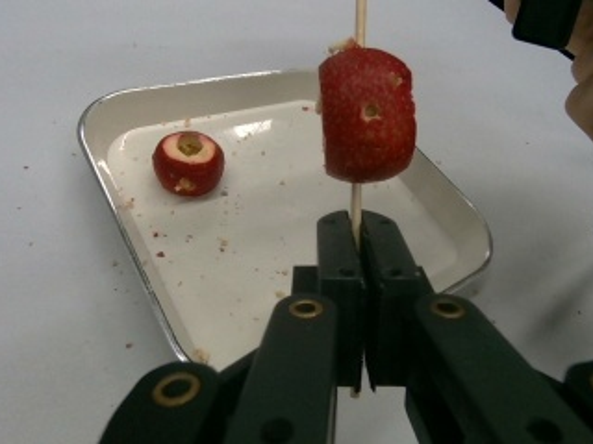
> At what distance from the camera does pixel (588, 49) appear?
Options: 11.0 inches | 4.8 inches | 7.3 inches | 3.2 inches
4.8 inches
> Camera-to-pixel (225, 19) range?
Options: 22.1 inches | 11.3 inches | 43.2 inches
11.3 inches
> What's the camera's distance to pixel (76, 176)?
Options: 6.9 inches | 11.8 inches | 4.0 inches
6.9 inches
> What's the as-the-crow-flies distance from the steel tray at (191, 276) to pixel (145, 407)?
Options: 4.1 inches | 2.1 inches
4.1 inches
